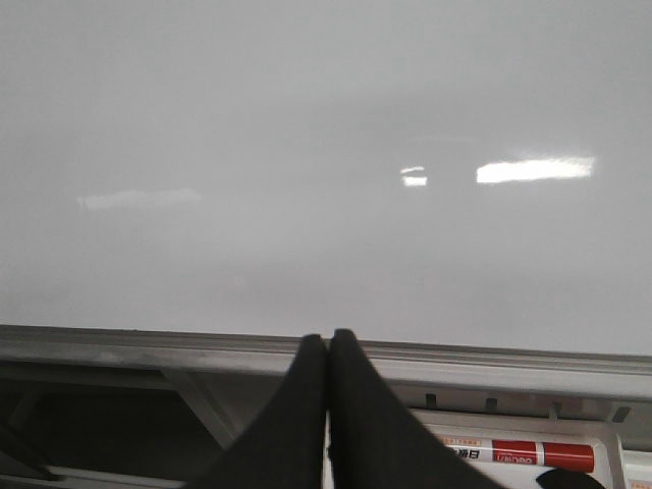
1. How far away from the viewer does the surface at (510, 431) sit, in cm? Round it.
The depth is 35 cm.
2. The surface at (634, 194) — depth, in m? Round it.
I'd say 0.21 m.
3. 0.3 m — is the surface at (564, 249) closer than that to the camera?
yep
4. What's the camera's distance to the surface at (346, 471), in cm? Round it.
I'd estimate 7 cm.
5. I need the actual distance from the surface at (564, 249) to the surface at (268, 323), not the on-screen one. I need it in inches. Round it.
Somewhere around 6 in.
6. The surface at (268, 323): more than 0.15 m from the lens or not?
yep
